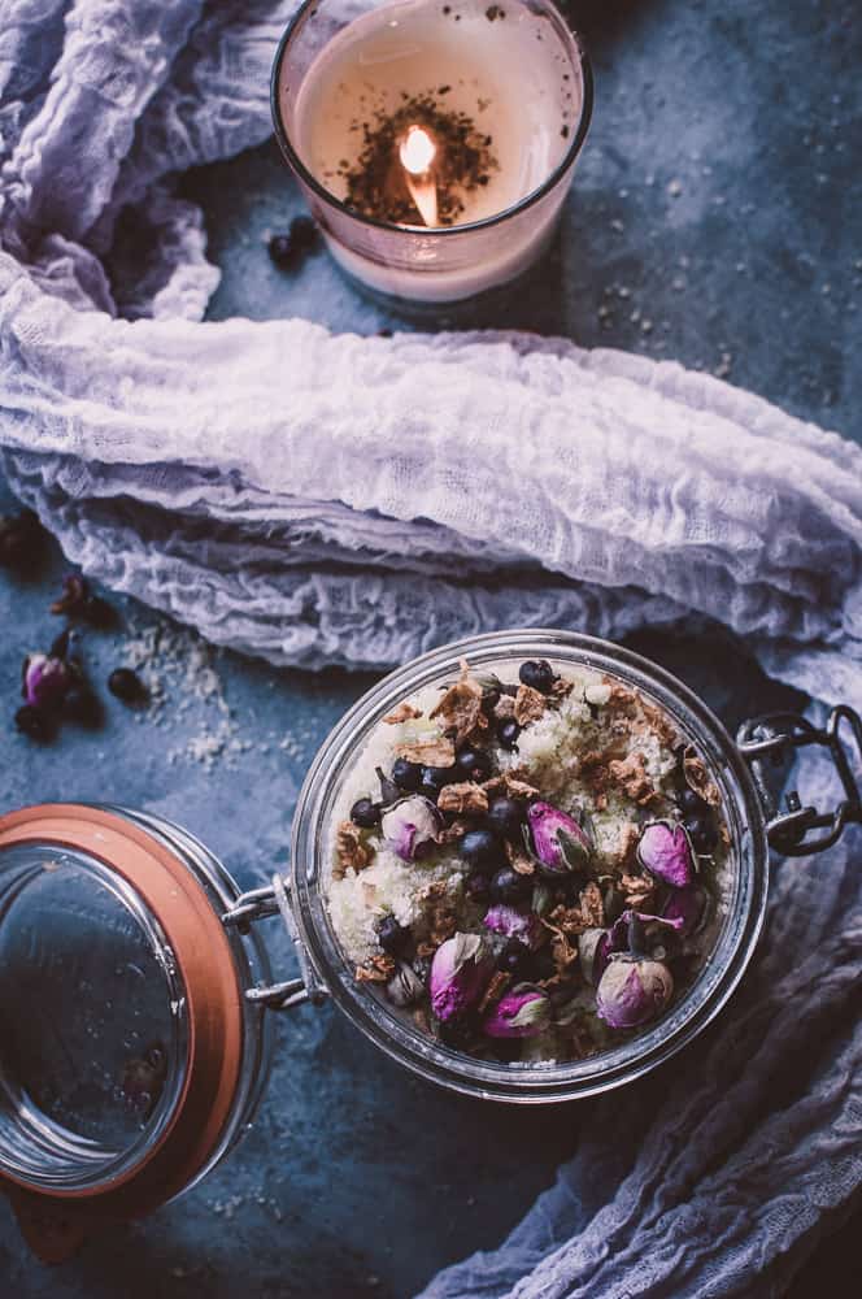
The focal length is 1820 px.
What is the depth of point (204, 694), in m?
0.468
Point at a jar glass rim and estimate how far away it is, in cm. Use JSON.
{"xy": [639, 1043], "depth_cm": 39.0}
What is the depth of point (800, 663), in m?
0.449
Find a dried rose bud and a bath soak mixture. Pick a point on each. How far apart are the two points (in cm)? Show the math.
Dried rose bud: pixel (458, 974), depth ≈ 37.6 cm
Bath soak mixture: pixel (527, 863), depth ≈ 38.2 cm
Difference across the image ≈ 2.7 cm
Depth difference = 38.2 - 37.6 = 0.6 cm
Straight-line distance = √(difference across the image² + depth difference²) = √(2.7² + 0.6²) = 2.8 cm
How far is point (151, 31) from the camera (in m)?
0.453
